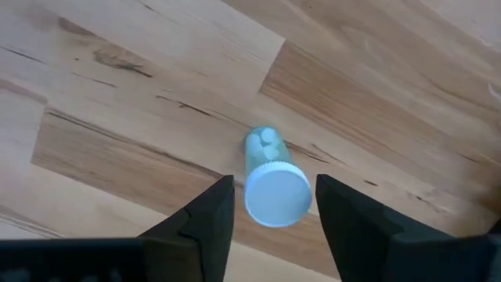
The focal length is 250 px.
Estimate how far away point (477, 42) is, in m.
0.145
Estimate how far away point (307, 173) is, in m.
0.166
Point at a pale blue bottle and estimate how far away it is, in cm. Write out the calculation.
Position in the image: (272, 182)
Edges: (246, 177), (306, 177)
Size in pixels = 306 - 246 = 60 px
Physical size ≈ 2.3 cm
Depth = focal length * physical size / size in pixels = 250 * 2.3 / 60 = 9.6 cm
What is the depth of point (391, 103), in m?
0.154
